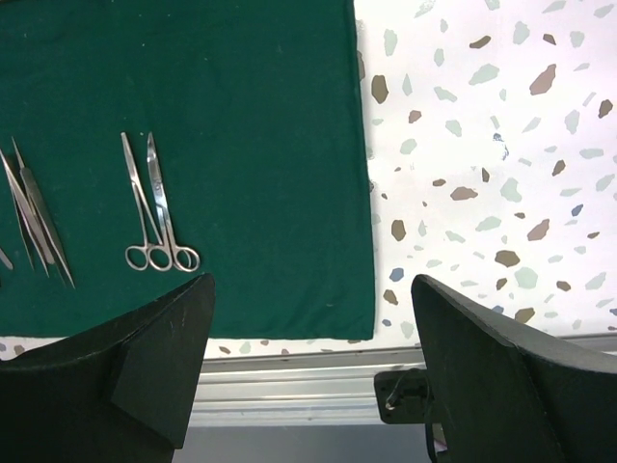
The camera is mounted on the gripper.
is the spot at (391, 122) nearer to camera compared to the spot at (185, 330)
no
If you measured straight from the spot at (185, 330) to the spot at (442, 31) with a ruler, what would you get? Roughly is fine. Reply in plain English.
Between the spot at (185, 330) and the spot at (442, 31), the distance is 263 mm.
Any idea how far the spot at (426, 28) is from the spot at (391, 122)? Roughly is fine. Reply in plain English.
The actual distance between the spot at (426, 28) and the spot at (391, 122) is close to 69 mm.
